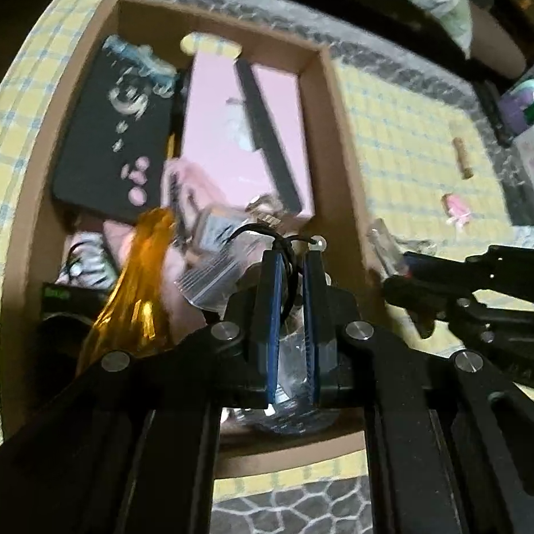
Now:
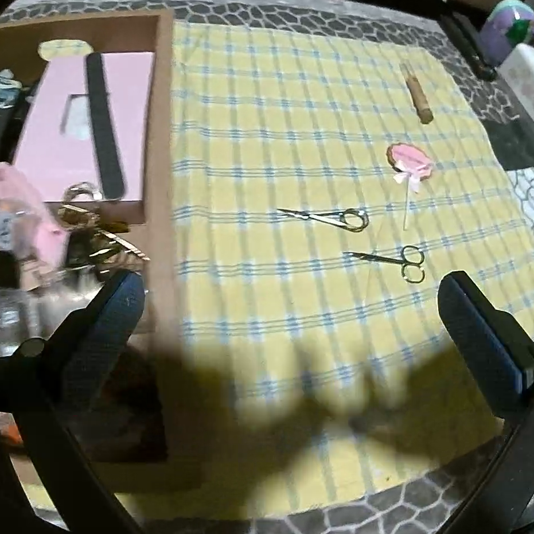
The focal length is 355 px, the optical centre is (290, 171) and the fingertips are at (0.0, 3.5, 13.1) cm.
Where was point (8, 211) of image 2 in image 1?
[227, 218]
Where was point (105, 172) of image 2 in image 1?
[281, 186]
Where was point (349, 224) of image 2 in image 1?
[422, 253]
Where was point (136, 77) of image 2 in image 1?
[287, 98]
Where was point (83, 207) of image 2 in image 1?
[264, 216]
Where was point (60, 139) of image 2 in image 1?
[228, 144]
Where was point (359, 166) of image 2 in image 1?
[426, 207]
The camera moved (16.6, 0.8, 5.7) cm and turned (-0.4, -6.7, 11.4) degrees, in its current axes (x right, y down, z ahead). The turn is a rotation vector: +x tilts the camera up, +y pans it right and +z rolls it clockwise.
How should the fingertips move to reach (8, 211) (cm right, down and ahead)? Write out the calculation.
In image 1: (227, 218)
Lens distortion: too large to triangulate
Estimated depth ≈ 16.5 cm
Right of the camera ≈ -17.2 cm
Down from the camera ≈ 2.5 cm
From the fingertips = (right, down, depth) - fingertips = (-17.2, 2.5, 16.5) - (0.0, 3.5, 13.1) = (-17.2, -1.0, 3.4) cm
If I closed now, would that point be between the fingertips? no
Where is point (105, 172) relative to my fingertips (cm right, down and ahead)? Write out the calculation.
In image 1: (281, 186)
Lens distortion: too large to triangulate
Estimated depth ≈ 23.6 cm
Right of the camera ≈ -13.6 cm
Down from the camera ≈ 0.1 cm
From the fingertips = (right, down, depth) - fingertips = (-13.6, 0.1, 23.6) - (0.0, 3.5, 13.1) = (-13.6, -3.4, 10.5) cm
If I closed now, would that point be between the fingertips? no
